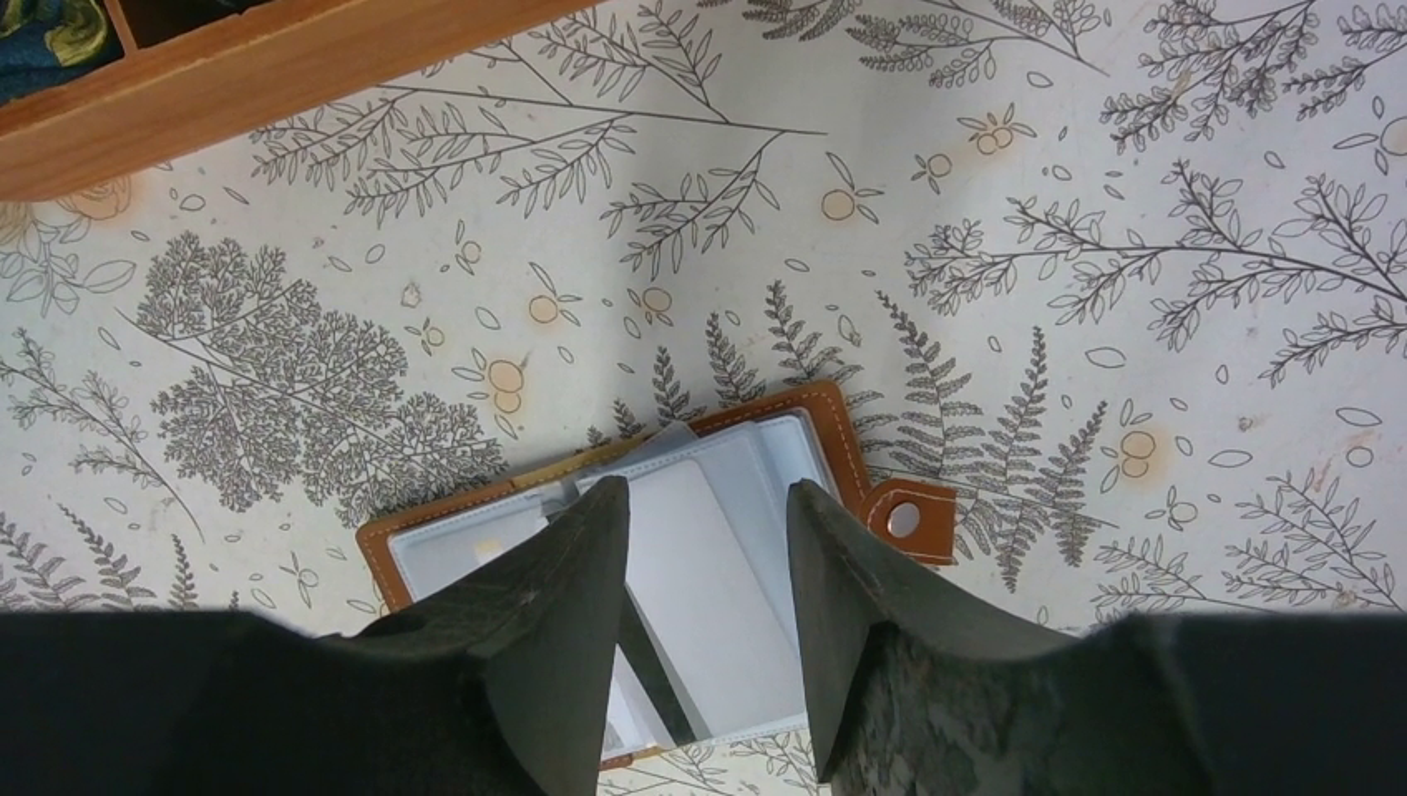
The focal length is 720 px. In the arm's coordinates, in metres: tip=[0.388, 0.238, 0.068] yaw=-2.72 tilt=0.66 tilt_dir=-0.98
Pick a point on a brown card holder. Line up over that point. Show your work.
Brown card holder: at (916, 529)
Going straight down, the gripper lands at: (730, 436)
Gap right in the picture ≈ 0.049 m
Gap up in the picture ≈ -0.022 m
Picture right, in the arm's axes = (cos(yaw), sin(yaw)) = (cos(-2.72), sin(-2.72)) = (-0.912, -0.409)
Picture up, in the arm's axes = (-sin(yaw), cos(yaw)) = (0.409, -0.912)
Move = gap right × picture right + gap up × picture up = 0.049 × (-0.912, -0.409) + (-0.022) × (0.409, -0.912) = (-0.054, 0.000) m
New position = tip + move = (0.388, 0.238) + (-0.054, 0.000) = (0.334, 0.238) m
Distance to move = √((-0.054)² + 0.000²) = 0.054 m
Lined up before the move (within 0.02 m)? 0.054 ≥ 0.02, so no
